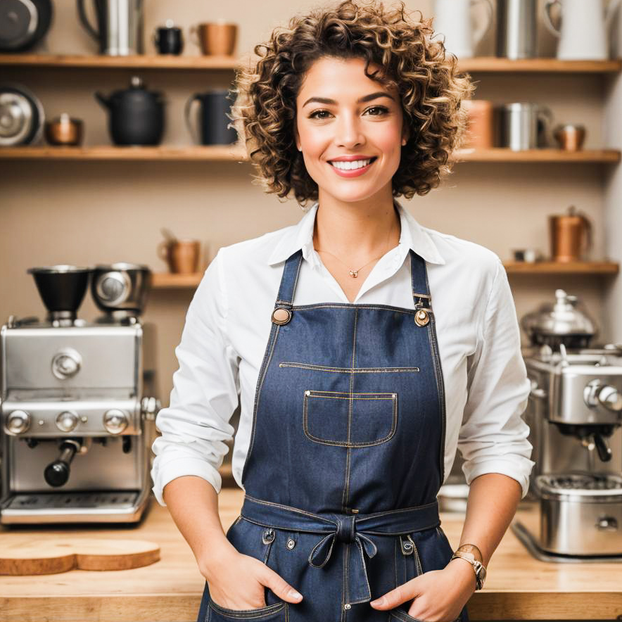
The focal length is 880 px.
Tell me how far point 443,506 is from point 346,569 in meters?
0.88

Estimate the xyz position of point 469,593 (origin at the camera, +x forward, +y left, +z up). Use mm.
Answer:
(1333, -242, -430)

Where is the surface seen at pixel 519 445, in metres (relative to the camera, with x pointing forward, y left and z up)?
(1.44, -0.34, -0.22)

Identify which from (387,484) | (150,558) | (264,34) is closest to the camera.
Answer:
(387,484)

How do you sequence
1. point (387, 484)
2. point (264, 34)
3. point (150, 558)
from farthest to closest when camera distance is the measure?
point (264, 34) → point (150, 558) → point (387, 484)

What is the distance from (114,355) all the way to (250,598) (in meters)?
0.87

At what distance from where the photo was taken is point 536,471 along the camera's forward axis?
216 cm

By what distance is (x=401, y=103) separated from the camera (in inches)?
54.8

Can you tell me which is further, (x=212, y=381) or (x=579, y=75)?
(x=579, y=75)

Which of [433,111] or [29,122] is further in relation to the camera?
[29,122]

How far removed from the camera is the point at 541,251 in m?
2.89

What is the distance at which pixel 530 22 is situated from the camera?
105 inches

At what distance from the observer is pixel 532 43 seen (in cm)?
267

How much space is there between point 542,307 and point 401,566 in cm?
122

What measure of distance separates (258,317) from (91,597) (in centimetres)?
63

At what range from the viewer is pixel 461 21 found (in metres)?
2.62

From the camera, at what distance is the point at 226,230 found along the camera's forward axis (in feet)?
9.48

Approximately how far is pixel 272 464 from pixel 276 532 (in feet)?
0.34

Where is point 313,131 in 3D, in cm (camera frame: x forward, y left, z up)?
(135, 0, 27)

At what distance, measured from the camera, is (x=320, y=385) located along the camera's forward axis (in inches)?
52.4

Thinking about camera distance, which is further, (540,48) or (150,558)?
(540,48)

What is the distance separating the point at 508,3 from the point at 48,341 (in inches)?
65.8

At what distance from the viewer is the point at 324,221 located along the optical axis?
4.78 ft
